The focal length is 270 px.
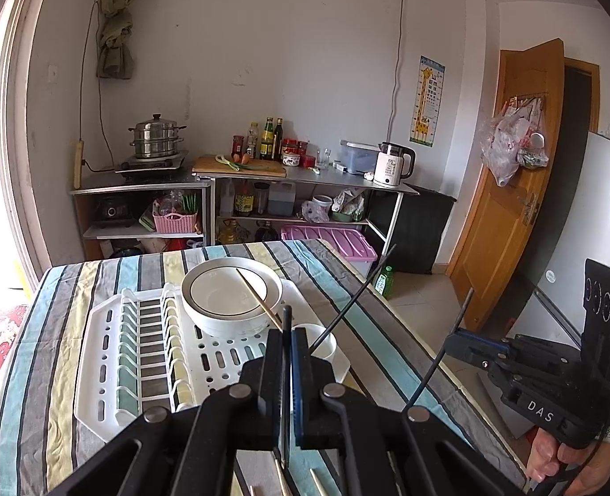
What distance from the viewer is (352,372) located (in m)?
0.383

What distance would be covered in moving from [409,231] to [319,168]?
837 millimetres

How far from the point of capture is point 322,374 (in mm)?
88

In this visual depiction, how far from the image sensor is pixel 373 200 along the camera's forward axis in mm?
1796

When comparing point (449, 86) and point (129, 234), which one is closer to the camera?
point (129, 234)

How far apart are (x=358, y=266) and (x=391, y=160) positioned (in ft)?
2.034

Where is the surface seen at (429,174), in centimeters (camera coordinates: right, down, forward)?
(98.8, -59.2, 195.2)

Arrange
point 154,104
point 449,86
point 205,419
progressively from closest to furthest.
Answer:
point 205,419
point 154,104
point 449,86

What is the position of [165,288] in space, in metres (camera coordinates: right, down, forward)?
(-0.246, 0.070, 0.435)

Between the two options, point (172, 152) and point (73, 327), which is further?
point (172, 152)

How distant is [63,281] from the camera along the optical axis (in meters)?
0.415

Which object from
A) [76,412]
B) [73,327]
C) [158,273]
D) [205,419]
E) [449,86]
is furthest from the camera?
[449,86]

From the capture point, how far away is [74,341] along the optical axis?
307 millimetres

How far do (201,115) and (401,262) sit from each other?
172.9 cm

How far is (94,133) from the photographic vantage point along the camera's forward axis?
1061 millimetres

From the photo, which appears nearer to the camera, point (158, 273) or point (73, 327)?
point (73, 327)

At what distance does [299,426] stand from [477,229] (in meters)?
2.156

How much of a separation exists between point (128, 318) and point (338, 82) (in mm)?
1679

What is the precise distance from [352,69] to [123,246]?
1761 millimetres

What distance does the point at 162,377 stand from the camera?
30.4 cm

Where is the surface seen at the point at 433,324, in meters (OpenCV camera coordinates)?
(0.833, 0.478, 1.568)

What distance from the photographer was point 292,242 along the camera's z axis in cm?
71.5

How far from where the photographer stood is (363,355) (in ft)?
1.365
